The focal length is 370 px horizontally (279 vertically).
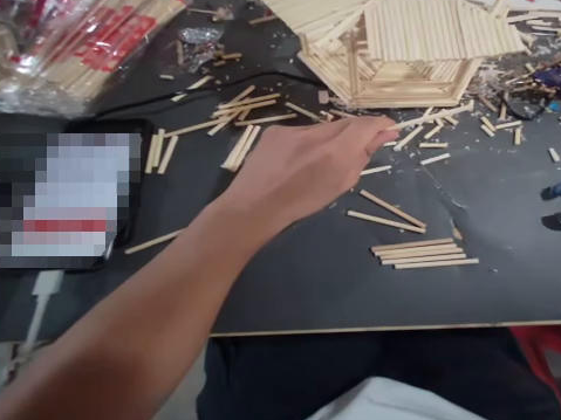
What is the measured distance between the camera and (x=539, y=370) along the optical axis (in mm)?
727

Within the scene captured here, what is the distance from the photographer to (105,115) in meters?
0.384

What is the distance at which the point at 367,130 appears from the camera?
23.7cm

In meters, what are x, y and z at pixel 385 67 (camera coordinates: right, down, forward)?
(0.104, -0.193, 0.347)

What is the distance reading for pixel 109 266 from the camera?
347mm

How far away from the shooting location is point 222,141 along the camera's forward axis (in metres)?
0.362

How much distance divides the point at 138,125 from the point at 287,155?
201mm

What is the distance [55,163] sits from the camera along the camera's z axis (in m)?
0.348

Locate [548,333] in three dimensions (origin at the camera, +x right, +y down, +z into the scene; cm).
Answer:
(50.5, 31.8, 65.2)

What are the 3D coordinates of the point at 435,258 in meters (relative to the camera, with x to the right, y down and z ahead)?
(0.124, 0.053, 0.291)

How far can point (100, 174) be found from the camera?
1.209 ft

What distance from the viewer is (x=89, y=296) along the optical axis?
354 millimetres

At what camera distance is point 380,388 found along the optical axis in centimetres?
33.5

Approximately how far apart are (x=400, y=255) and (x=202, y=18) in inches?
15.65
